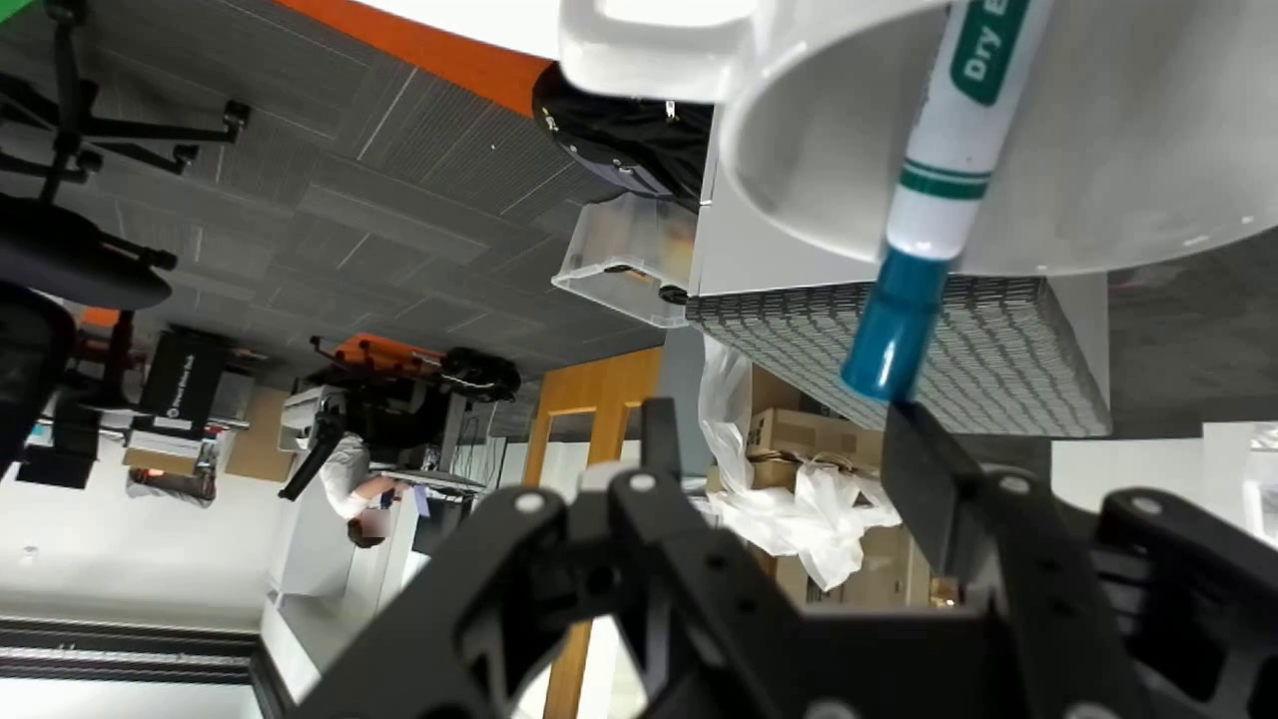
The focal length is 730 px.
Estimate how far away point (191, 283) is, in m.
3.918
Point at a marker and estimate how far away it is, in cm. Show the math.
Position in the image: (935, 215)
Edge pixels: (899, 178), (979, 206)
Apparent size = sqrt((979 - 899)^2 + (206 - 178)^2) = 85 px
Physical size: about 1.6 cm
Distance = focal length * physical size / apparent size = 730 * 1.6 / 85 = 13.7 cm
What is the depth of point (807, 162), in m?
0.140
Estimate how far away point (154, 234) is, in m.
3.131
